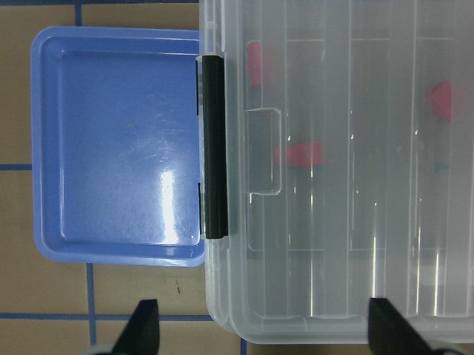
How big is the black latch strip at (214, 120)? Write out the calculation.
Actual size ≈ 17.5 cm
Edge pixels: (213, 55), (216, 238)
Size in pixels = √((216 - 213)² + (238 - 55)²) = 183 px
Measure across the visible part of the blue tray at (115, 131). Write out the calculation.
Actual size ≈ 33.4 cm
Edge pixels: (114, 28), (119, 263)
Size in pixels = √((119 - 114)² + (263 - 28)²) = 235 px
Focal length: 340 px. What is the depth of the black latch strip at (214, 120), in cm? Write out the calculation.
Depth = focal length · actual size / size in pixels = 340 · 17.5 / 183 = 32.5 cm
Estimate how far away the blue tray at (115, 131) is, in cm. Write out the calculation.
Depth = focal length · actual size / size in pixels = 340 · 33.4 / 235 = 48.3 cm
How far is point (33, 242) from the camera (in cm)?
52.3
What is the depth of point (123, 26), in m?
0.492
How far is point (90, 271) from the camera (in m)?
0.526
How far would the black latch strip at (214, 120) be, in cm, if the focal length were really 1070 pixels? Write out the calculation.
Depth = focal length · actual size / size in pixels = 1070 · 17.5 / 183 = 102.3 cm
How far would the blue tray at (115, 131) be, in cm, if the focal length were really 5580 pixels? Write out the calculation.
Depth = focal length · actual size / size in pixels = 5580 · 33.4 / 235 = 793.1 cm
